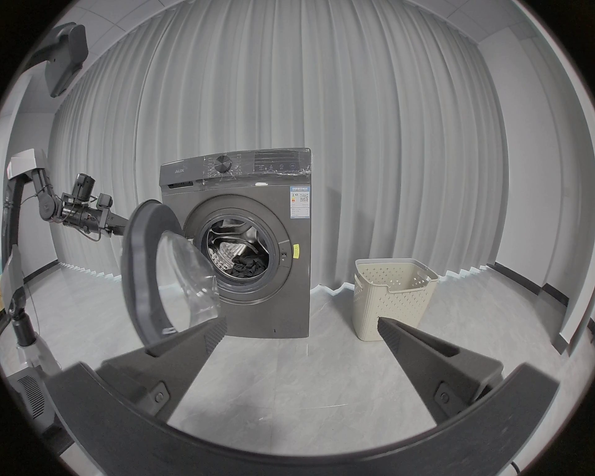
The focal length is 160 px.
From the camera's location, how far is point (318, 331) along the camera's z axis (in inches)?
30.57

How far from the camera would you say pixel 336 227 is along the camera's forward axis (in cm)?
101.0

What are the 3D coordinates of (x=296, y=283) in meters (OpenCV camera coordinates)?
(-0.003, 0.179, 0.623)

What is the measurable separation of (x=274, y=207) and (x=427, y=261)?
1.258 m

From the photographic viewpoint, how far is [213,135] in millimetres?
824

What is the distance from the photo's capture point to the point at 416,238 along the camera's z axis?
0.992 metres

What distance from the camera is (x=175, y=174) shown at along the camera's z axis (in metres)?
0.489

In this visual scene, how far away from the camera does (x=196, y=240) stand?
572 millimetres

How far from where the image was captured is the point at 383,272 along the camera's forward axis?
0.812m

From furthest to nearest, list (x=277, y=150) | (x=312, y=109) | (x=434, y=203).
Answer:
(x=434, y=203), (x=312, y=109), (x=277, y=150)

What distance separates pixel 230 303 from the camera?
2.138 feet

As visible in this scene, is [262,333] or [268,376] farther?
[262,333]

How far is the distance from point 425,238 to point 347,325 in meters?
0.850

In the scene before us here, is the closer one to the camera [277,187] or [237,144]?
[277,187]

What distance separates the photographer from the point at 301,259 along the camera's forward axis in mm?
594

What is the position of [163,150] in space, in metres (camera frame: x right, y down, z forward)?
(-0.893, -0.581, 0.800)

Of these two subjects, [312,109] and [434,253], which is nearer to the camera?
[312,109]

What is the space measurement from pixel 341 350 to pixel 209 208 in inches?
32.76

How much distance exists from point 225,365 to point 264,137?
4.015 feet

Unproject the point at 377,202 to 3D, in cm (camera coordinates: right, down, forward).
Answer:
(50.0, -22.5, 93.3)

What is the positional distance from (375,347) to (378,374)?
0.501ft

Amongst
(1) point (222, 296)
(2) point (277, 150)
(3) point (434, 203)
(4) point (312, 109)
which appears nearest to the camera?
(2) point (277, 150)

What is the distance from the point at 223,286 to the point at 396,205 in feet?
3.588
